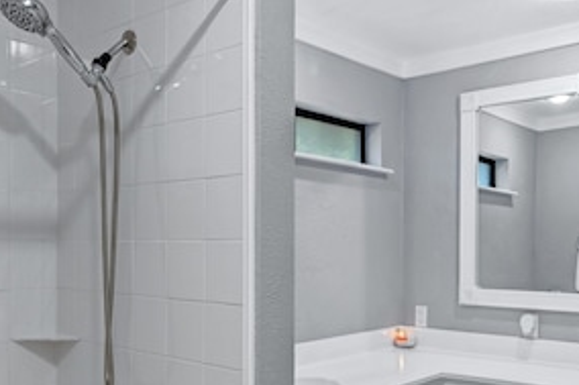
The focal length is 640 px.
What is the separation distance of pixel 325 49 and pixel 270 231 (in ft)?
5.86

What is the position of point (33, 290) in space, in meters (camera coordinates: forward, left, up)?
(2.07, 0.82, -0.32)

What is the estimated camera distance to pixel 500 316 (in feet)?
10.4

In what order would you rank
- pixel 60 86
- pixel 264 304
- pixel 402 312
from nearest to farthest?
pixel 264 304, pixel 60 86, pixel 402 312

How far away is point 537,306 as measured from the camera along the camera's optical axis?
306cm

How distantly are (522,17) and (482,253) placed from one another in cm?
114

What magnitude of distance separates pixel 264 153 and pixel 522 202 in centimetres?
205

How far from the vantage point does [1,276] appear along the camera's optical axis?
2003mm

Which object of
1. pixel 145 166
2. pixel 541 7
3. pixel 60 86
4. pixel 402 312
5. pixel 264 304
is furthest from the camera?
pixel 402 312

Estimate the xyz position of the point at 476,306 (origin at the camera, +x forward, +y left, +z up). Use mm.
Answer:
(3245, -967, -594)

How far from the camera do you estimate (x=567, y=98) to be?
3.09 m

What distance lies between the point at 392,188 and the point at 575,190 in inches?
37.2

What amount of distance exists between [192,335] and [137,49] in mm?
828

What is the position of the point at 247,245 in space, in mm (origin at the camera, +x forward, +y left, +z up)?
(1544, 99, -131)

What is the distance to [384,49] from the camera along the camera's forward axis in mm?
3474

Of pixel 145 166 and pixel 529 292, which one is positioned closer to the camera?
pixel 145 166

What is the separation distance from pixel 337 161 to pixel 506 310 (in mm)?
1140

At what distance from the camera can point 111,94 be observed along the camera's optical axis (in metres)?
1.88

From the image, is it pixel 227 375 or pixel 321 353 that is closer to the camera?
pixel 227 375

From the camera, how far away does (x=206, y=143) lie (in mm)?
1662

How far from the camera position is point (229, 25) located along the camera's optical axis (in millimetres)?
1640

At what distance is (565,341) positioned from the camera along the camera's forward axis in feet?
9.69

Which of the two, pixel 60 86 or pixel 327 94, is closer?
pixel 60 86
